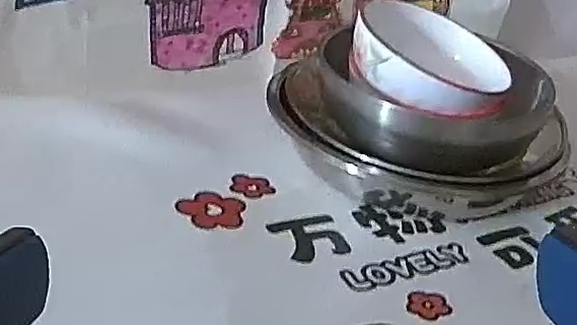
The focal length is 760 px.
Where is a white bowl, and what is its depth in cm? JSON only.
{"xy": [433, 82], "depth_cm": 34.5}
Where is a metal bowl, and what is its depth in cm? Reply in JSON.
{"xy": [411, 138], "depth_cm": 34.4}
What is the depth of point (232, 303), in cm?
27.8
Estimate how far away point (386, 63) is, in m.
0.355
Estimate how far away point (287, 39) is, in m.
0.481
